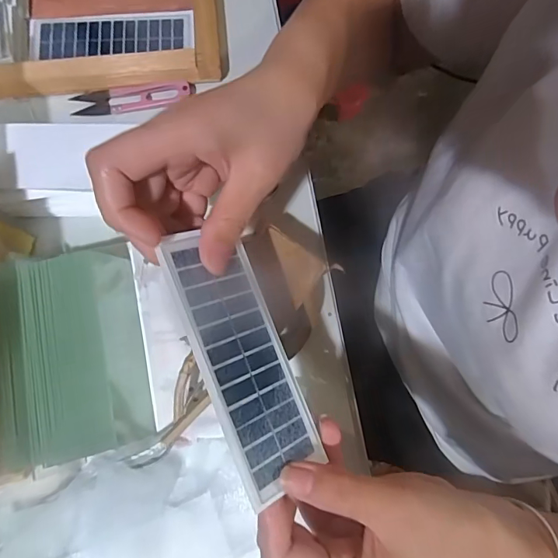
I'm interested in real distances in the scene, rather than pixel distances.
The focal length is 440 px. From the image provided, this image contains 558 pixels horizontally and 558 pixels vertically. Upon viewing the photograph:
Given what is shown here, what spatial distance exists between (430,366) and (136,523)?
0.946 ft

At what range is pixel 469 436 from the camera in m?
0.413

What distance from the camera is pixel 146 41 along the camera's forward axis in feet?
1.275

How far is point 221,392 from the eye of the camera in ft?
0.711

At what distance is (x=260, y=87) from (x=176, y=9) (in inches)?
9.38

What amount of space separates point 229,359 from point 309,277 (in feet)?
0.322

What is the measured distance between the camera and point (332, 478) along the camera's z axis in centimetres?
21.5

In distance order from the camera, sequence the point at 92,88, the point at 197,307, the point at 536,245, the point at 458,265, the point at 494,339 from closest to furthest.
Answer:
the point at 197,307 < the point at 536,245 < the point at 494,339 < the point at 458,265 < the point at 92,88

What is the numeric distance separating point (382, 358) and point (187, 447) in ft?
0.864

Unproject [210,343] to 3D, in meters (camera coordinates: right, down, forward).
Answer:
(-0.034, 0.033, 0.222)

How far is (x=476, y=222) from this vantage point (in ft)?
1.022

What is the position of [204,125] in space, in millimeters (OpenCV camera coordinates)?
(-35, -72, 206)

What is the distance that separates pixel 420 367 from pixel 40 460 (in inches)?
13.29

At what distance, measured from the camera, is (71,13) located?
395mm

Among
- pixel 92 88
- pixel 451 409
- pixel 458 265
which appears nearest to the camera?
pixel 458 265

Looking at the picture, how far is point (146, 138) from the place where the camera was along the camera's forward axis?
0.658ft

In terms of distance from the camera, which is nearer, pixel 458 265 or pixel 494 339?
pixel 494 339

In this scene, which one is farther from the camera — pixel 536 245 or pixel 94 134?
pixel 94 134

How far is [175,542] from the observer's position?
0.964 feet

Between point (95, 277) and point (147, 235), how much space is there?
0.538 feet

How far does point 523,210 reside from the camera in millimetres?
280

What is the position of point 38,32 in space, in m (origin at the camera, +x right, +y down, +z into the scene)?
(-0.212, -0.218, 0.390)

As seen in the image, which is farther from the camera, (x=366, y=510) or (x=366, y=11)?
(x=366, y=11)
